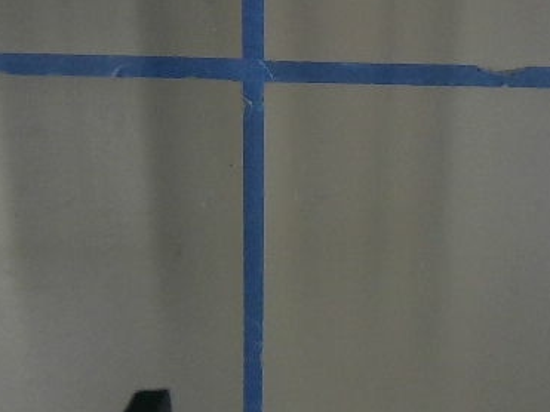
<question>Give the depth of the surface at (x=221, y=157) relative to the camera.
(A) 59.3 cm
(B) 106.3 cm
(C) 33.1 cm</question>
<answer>C</answer>
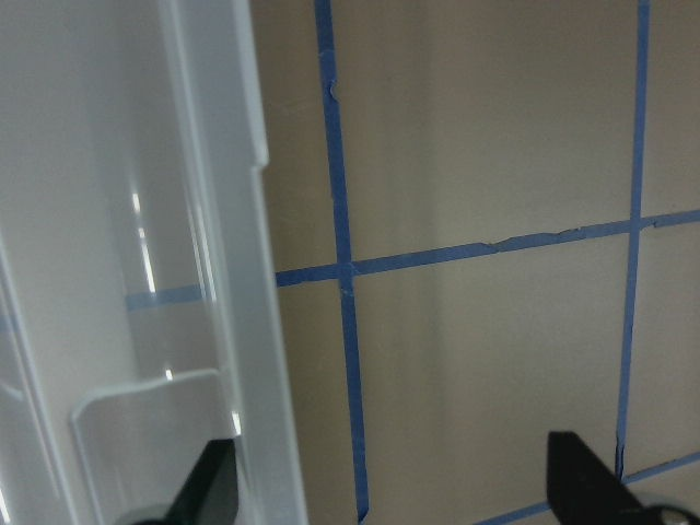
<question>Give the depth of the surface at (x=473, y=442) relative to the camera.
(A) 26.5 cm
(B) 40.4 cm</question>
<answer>B</answer>
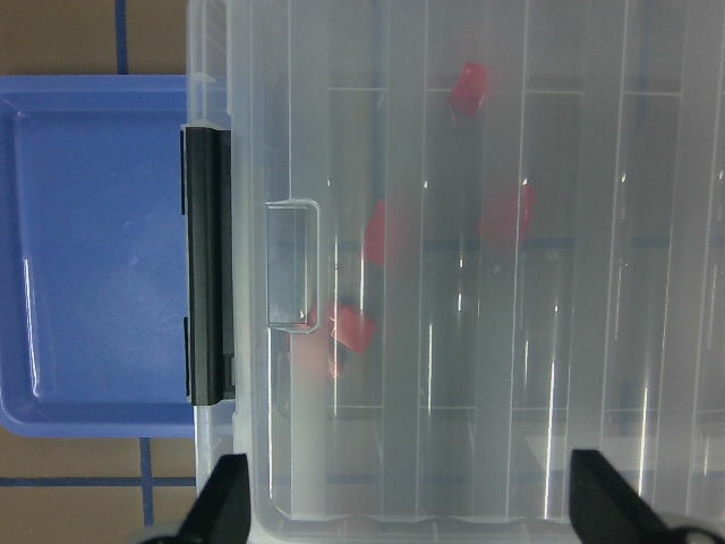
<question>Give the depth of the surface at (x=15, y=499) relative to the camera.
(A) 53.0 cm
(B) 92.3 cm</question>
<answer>A</answer>
